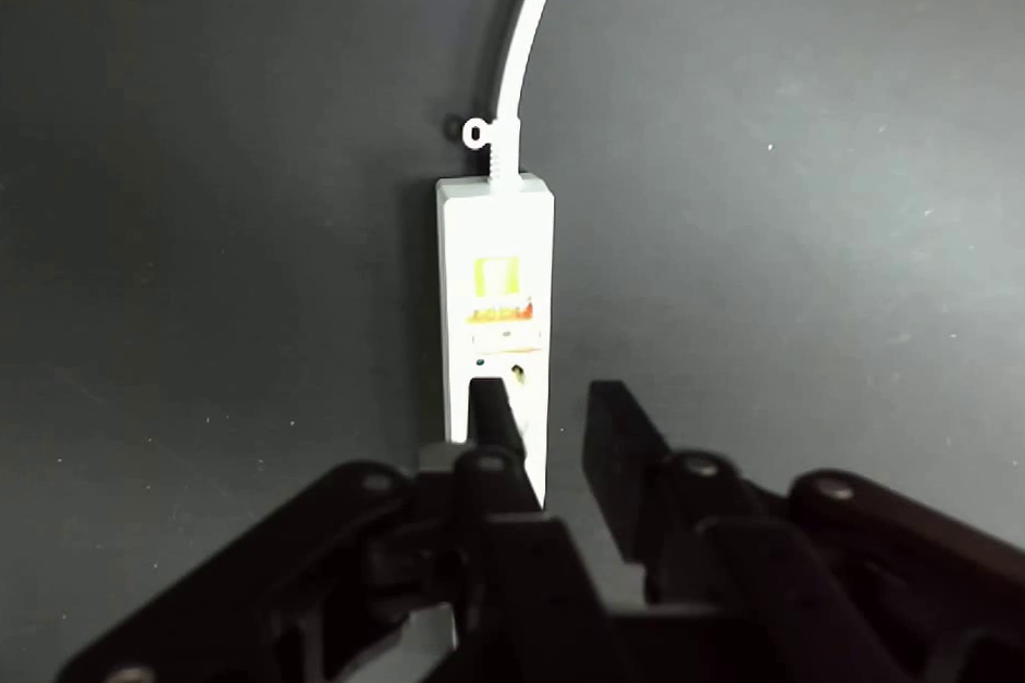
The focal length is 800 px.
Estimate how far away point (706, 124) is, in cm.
38.2
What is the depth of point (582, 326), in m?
0.426
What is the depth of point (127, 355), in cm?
41.7
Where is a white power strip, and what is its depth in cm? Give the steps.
Pixel: (492, 219)
Endpoints: (443, 338), (548, 338)
Apparent size = 548 - 443 = 105 px
Physical size ≈ 5.1 cm
Depth = focal length × physical size / apparent size = 800 × 5.1 / 105 = 38.9 cm
